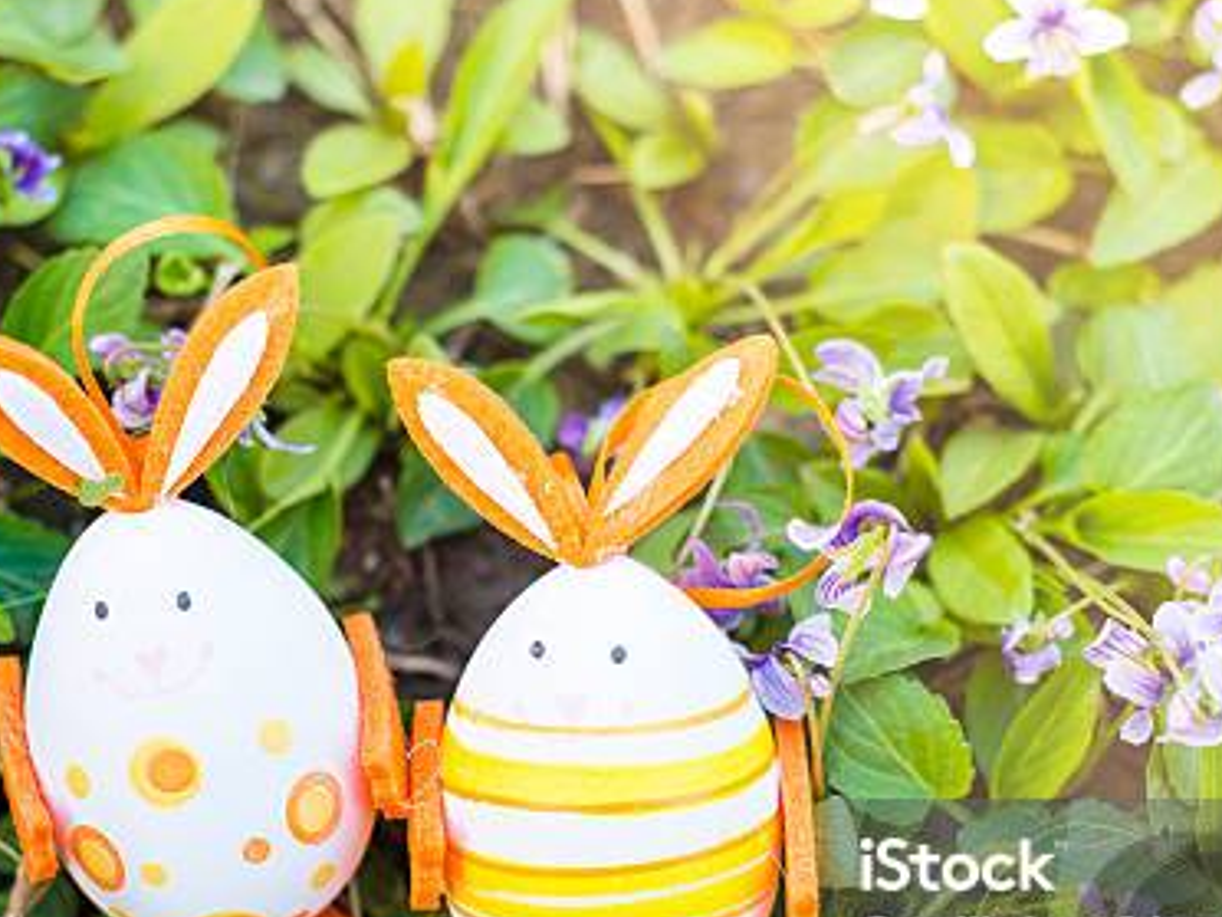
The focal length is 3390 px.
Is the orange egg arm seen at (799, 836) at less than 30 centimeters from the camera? no
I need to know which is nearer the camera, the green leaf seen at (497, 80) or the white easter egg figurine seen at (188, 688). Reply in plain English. Looking at the green leaf seen at (497, 80) and the white easter egg figurine seen at (188, 688), the camera sits closer to the white easter egg figurine.
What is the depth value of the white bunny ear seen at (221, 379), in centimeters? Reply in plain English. Relative to the camera, the white bunny ear seen at (221, 379) sits at a depth of 42.6 centimeters.
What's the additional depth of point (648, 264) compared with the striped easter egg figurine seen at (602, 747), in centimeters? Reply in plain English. The depth of point (648, 264) exceeds that of the striped easter egg figurine seen at (602, 747) by 10.4 centimeters.
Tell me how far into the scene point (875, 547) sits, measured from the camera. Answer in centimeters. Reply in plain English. Point (875, 547) lies at roughly 43.6 centimeters from the camera.
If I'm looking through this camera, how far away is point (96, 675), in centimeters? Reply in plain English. Point (96, 675) appears at a camera distance of 42.3 centimeters.
